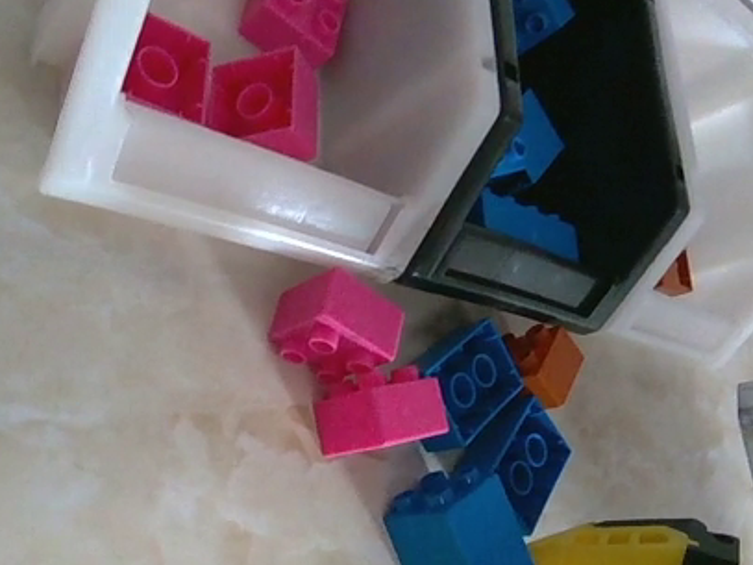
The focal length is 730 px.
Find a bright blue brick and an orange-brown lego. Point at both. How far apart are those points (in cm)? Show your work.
Bright blue brick: pixel (463, 554), depth ≈ 24.5 cm
Orange-brown lego: pixel (546, 354), depth ≈ 29.5 cm
Difference in the image plane ≈ 8.0 cm
Depth difference = 29.5 - 24.5 = 5.0 cm
Total distance = sqrt(difference in the image plane^2 + depth difference^2) = sqrt(8.0^2 + 5.0^2) = 9.4 cm
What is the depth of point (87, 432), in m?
0.204
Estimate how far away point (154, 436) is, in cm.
21.6
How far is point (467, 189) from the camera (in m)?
0.239
